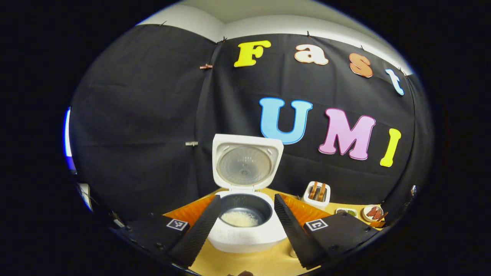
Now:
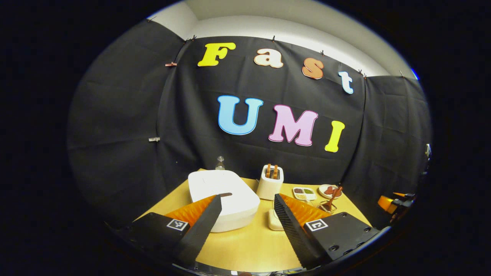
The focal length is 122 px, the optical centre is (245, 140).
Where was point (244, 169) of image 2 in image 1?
[288, 185]
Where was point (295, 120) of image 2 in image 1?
[350, 128]
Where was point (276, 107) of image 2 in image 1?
[328, 111]
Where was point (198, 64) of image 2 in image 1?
[234, 65]
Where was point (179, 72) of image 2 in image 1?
[216, 74]
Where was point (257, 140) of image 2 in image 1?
[306, 152]
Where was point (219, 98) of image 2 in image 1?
[261, 101]
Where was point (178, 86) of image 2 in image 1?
[216, 89]
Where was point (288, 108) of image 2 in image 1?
[342, 112]
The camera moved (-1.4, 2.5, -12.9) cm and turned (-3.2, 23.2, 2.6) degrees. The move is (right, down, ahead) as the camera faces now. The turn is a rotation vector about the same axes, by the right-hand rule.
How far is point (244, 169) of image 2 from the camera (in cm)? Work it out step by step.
Same point in image 1: (288, 185)
Lens distortion: too large to triangulate
Estimated depth ~ 90.7 cm
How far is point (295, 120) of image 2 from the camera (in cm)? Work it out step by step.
Same point in image 1: (350, 128)
Lens distortion: too large to triangulate
Estimated depth ~ 81.2 cm
